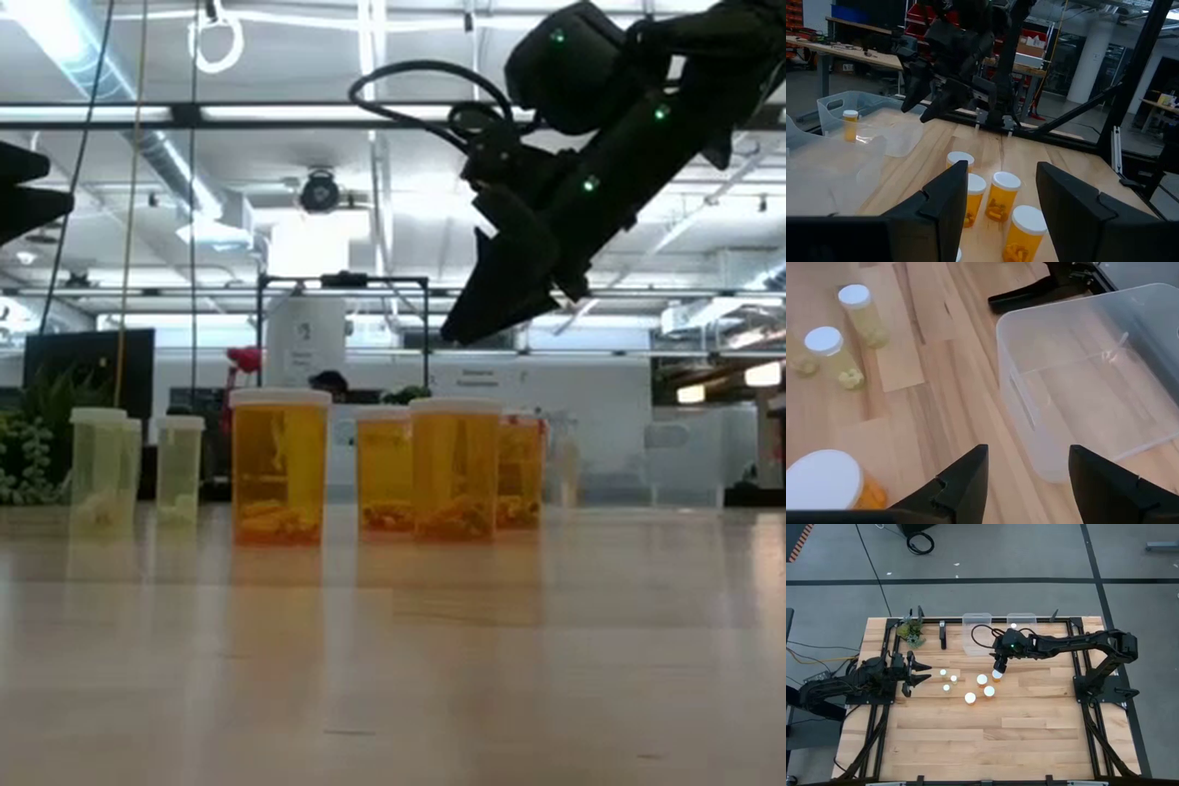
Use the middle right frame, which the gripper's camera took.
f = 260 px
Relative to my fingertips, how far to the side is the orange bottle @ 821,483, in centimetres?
left by 12.1 centimetres
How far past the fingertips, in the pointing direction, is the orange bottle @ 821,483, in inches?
~1.3 inches
